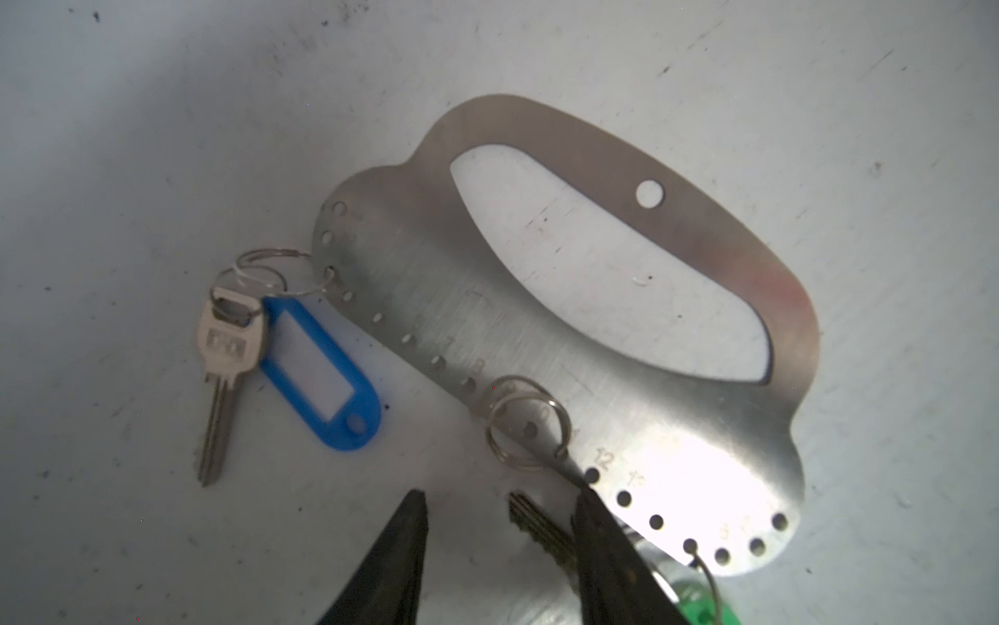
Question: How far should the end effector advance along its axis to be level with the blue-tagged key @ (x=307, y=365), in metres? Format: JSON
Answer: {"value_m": 0.02}

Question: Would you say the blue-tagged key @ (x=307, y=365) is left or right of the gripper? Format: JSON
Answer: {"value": "left"}

